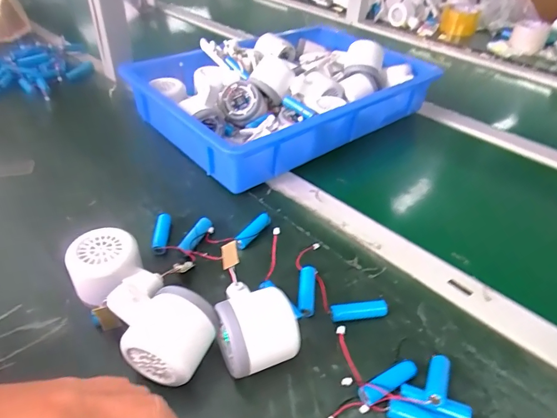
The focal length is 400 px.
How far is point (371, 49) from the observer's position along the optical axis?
0.627 metres

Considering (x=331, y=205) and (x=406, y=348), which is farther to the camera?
(x=331, y=205)

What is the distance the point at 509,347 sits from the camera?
0.355 meters

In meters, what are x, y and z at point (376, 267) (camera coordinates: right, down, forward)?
(0.101, 0.060, 0.417)

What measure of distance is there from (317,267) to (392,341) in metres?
0.101

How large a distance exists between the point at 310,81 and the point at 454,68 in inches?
30.90

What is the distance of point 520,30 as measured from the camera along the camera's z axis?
37.88 inches

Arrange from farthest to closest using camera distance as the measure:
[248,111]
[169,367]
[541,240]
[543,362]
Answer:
[541,240] > [248,111] > [543,362] > [169,367]

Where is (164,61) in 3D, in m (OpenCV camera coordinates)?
(-0.173, -0.224, 0.610)

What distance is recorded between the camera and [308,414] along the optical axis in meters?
0.304

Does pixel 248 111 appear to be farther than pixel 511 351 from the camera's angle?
Yes

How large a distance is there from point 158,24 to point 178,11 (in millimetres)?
63

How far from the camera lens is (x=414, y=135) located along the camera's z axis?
71.1 centimetres

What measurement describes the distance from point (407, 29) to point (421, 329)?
0.896 m

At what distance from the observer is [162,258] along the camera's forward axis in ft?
1.361

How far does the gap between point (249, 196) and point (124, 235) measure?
0.566ft

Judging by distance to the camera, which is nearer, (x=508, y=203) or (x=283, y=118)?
(x=283, y=118)

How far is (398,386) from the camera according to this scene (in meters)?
0.314

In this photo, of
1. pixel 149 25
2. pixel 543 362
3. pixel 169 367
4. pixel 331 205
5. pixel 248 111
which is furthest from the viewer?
pixel 149 25

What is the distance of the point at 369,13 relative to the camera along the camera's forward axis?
3.530 feet

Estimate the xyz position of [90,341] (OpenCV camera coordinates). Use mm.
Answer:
(-162, 114, 345)

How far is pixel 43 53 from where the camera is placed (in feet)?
2.305

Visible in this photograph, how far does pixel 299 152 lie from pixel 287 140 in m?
0.043
